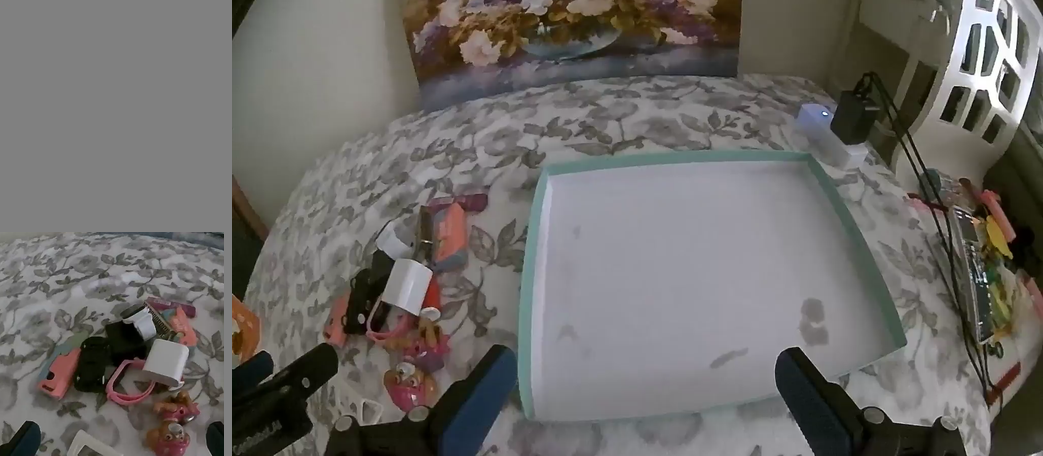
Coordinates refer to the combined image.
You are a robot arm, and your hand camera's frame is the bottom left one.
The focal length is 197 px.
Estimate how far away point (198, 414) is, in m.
0.22
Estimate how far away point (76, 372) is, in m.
0.23
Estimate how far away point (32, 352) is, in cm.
27.2
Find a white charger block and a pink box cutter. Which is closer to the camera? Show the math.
White charger block: at (165, 362), depth ≈ 20.7 cm
Pink box cutter: at (57, 378), depth ≈ 22.7 cm
Comparison: 20.7 < 22.7
Closer: white charger block
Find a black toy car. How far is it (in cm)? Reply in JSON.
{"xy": [92, 364], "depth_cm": 23.0}
